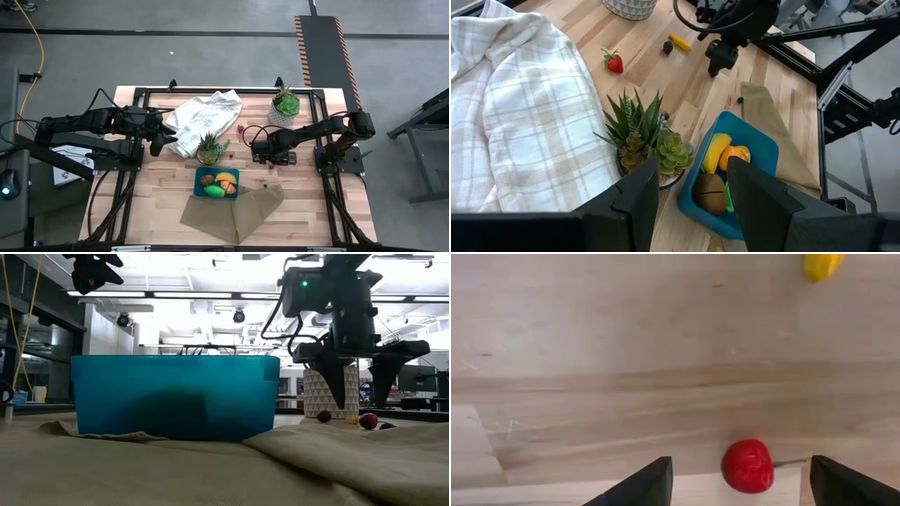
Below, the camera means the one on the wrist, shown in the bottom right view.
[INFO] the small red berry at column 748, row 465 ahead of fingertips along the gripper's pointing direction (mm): 13
